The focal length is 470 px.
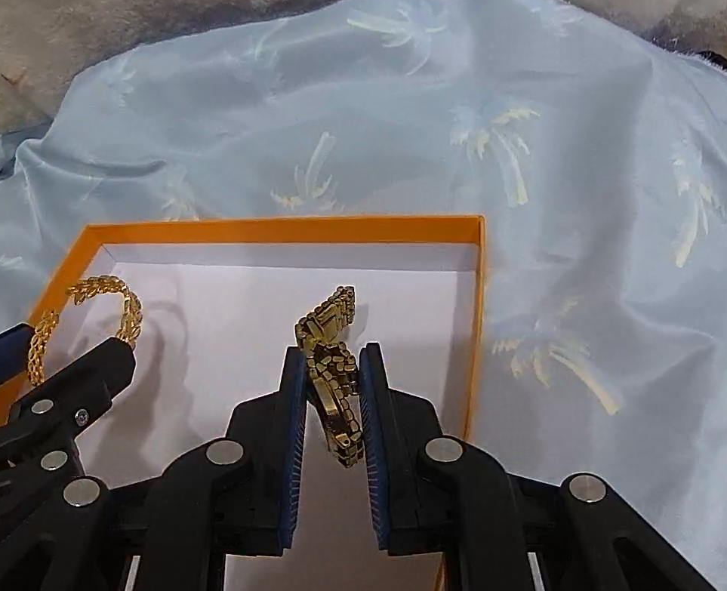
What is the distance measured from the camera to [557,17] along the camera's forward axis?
0.577 ft

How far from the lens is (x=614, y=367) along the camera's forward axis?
0.489 ft

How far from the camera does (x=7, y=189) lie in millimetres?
306

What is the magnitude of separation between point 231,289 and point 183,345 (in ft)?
0.112

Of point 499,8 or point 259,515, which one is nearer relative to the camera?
point 259,515

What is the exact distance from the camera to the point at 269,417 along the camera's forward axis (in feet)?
0.288

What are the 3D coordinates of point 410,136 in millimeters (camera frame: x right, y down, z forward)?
(22, -72, 203)

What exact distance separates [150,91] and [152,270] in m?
0.115

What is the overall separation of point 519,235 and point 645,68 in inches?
3.77

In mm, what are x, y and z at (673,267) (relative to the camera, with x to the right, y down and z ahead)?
(118, -7, 149)

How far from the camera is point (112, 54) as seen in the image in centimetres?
26.9

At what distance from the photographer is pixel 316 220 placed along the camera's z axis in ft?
0.587

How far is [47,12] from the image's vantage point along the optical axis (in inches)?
9.04

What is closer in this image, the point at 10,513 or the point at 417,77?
the point at 10,513

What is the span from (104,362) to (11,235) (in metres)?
0.229

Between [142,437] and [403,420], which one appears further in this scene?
[142,437]

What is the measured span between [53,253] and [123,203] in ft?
0.209

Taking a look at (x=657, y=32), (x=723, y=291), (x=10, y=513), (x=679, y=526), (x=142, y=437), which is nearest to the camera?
(x=10, y=513)

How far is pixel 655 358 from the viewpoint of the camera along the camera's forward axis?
0.465 ft

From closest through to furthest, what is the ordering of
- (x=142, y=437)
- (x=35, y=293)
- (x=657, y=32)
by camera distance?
(x=142, y=437), (x=657, y=32), (x=35, y=293)

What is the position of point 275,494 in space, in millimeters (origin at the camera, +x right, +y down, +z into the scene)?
(-14, 33, 70)

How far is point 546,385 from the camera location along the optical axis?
157mm

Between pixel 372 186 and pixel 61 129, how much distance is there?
23.5 centimetres
